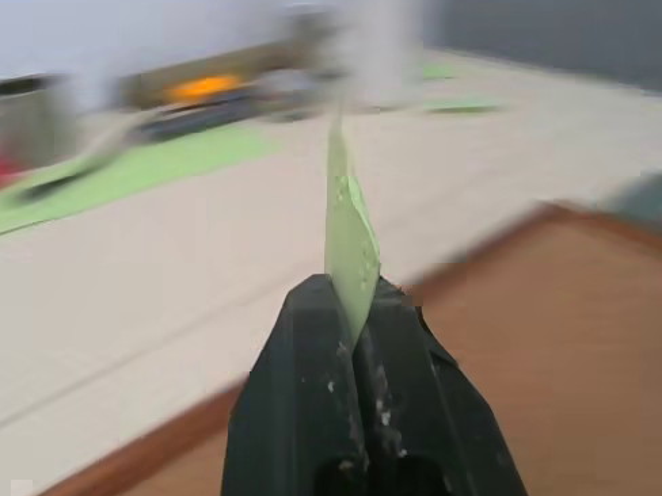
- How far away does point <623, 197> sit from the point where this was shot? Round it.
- ~0.39m
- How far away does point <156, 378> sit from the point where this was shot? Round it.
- ~0.25m
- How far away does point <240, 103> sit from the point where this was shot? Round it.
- ~0.57m
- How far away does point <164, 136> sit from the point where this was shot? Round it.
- ~0.52m
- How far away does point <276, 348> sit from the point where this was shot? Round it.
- ~0.07m
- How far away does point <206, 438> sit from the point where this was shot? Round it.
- ~0.22m
